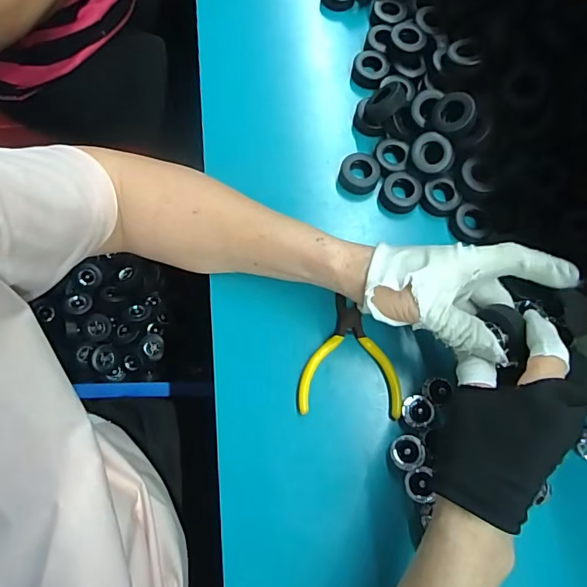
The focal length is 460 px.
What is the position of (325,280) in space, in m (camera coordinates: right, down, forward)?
(0.024, -0.010, 0.342)

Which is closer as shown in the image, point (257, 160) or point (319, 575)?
point (319, 575)

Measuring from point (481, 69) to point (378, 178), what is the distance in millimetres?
128

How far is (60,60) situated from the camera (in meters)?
0.61

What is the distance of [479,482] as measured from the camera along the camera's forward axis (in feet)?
0.84

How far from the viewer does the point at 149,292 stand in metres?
0.62

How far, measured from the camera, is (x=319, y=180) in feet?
1.43

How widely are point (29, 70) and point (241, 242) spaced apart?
0.47m

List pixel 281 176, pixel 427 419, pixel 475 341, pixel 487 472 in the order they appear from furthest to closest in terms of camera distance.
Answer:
pixel 281 176 → pixel 427 419 → pixel 475 341 → pixel 487 472

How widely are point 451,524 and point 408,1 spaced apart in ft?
1.65

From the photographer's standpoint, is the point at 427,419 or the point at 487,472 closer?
the point at 487,472

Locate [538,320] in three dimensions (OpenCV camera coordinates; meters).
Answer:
(0.166, 0.018, 0.308)

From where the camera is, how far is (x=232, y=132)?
0.46 m

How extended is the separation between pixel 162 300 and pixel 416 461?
1.353ft

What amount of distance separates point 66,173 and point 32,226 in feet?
0.18

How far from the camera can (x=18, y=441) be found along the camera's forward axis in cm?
28.6

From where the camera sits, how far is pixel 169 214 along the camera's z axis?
0.36m

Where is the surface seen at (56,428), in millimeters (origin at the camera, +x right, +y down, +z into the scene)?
(-163, 93, 314)

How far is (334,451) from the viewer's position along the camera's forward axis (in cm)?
35.7

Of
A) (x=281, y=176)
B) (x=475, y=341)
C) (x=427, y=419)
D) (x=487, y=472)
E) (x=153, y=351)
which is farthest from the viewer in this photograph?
(x=153, y=351)

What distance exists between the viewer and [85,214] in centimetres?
32.5

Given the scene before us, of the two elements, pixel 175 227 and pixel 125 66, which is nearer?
pixel 175 227

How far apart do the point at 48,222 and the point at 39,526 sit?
0.19 metres
